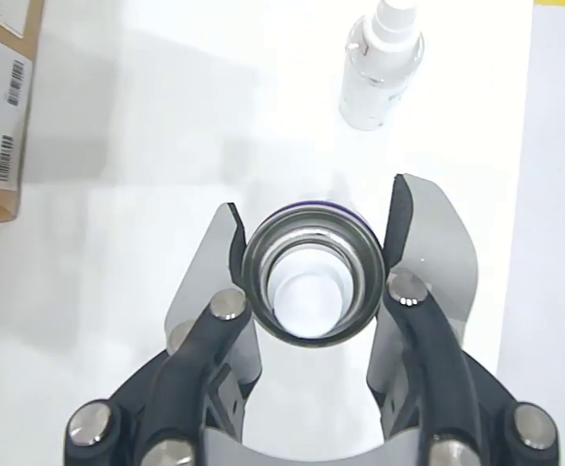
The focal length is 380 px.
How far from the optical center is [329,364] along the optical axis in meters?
0.29

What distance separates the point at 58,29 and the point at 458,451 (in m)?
0.36

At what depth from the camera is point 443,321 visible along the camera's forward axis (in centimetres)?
8.1

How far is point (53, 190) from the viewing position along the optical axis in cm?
30.6

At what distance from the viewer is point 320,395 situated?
28.8 centimetres

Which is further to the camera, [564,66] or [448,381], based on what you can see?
[564,66]

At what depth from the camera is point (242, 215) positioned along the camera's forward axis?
0.29 m

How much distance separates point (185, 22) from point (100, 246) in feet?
0.59

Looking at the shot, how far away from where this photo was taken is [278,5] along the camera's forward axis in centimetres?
27.4

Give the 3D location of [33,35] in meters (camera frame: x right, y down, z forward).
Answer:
(-0.192, -0.149, 0.293)

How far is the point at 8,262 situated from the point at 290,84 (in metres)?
0.25

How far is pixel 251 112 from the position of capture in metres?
0.28

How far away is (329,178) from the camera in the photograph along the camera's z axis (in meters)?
0.28

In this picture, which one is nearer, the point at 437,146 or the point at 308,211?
the point at 308,211

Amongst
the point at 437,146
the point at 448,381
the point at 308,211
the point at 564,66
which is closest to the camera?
the point at 448,381

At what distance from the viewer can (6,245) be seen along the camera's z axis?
0.31 meters

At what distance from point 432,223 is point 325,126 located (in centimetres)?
19.5

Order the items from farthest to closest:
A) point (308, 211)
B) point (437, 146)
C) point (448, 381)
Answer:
point (437, 146)
point (308, 211)
point (448, 381)

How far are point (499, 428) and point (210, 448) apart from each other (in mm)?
53

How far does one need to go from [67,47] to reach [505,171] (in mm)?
346

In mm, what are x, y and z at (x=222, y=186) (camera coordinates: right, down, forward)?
(-46, -32, 289)

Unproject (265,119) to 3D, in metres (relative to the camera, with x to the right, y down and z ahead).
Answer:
(-0.015, -0.081, 0.281)

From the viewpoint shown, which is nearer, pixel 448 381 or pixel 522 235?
pixel 448 381
